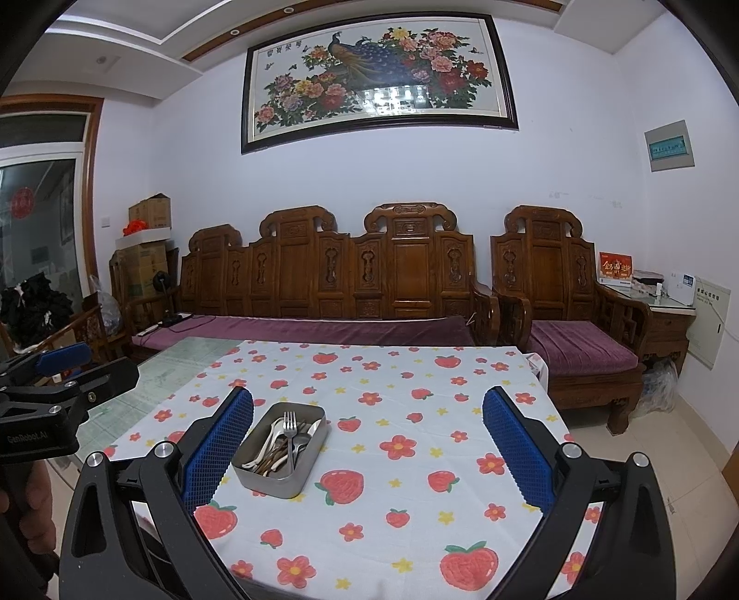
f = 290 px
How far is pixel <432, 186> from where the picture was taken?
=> 148.8 centimeters from the camera.
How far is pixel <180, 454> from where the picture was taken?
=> 6.3 centimeters from the camera.
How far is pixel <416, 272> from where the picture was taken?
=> 155.3 centimeters from the camera.
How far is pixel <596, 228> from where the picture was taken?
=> 128.0 centimeters from the camera.
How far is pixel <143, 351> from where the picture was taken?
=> 134.5 centimeters from the camera.
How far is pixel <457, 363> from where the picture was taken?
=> 80.8 centimeters from the camera.
